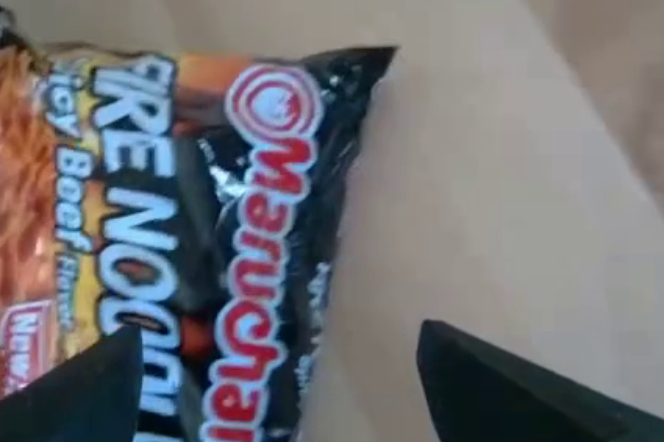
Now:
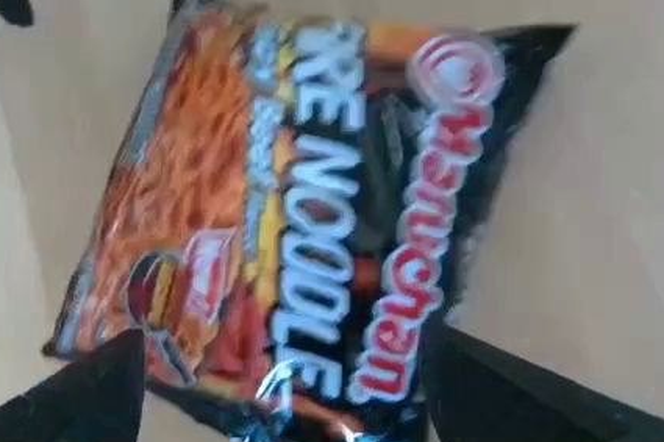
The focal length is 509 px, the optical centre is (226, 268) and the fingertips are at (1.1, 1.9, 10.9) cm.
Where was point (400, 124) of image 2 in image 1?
[219, 165]
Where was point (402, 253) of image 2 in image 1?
[233, 308]
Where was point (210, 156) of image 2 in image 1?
[15, 219]
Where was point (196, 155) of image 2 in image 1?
[1, 218]
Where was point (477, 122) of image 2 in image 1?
[301, 157]
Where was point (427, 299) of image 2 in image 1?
[267, 355]
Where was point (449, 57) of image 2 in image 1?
[264, 89]
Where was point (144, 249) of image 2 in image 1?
out of view
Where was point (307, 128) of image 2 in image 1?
[116, 180]
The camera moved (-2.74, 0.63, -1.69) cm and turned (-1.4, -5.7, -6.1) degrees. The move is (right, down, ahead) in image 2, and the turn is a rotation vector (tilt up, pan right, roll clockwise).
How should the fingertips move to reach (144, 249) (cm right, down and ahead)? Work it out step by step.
Match in image 1: out of view, so can't triangulate
Depth by eye: about 14.4 cm
Right of the camera = (x - centre x) * depth / focal length = (144 - 226) * 14.4 / 509 = -2.3 cm
Down from the camera = (y - centre y) * depth / focal length = (249 - 268) * 14.4 / 509 = -0.5 cm
Offset = (right, down, depth) - fingertips = (-2.3, -0.5, 14.4) - (1.1, 1.9, 10.9) = (-3.4, -2.4, 3.5) cm
Would the fingertips close on that exact spot? no
